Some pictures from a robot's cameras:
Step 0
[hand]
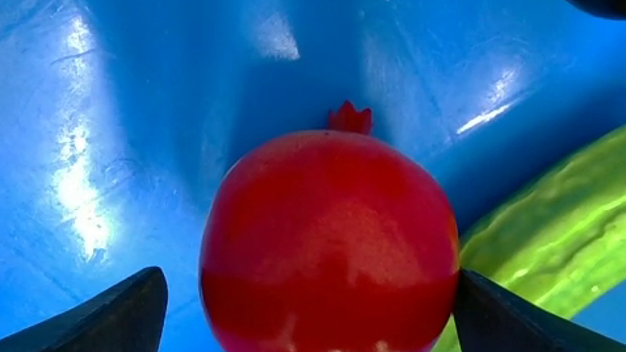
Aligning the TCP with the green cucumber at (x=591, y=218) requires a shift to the right.
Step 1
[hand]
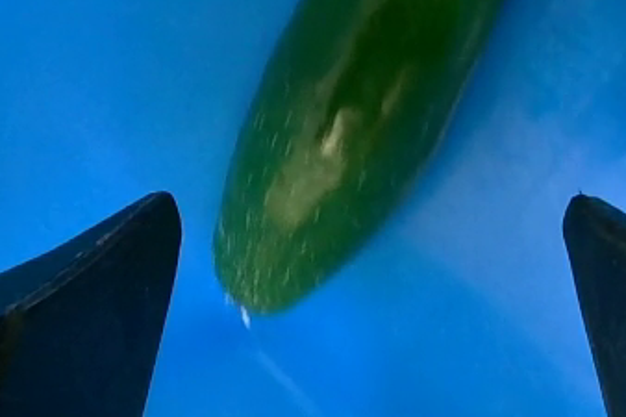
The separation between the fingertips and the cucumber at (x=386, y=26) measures 0.044 m.
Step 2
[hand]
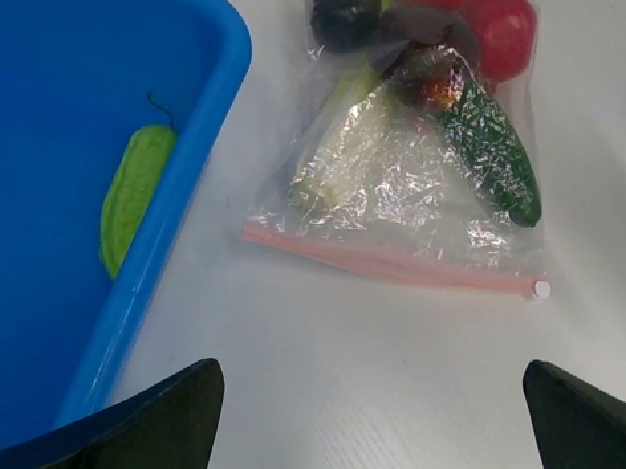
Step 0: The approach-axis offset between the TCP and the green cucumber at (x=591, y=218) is 0.025 m.
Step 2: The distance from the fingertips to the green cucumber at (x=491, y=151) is 0.331 m.
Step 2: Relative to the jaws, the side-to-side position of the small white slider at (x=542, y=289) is 0.137 m to the right.
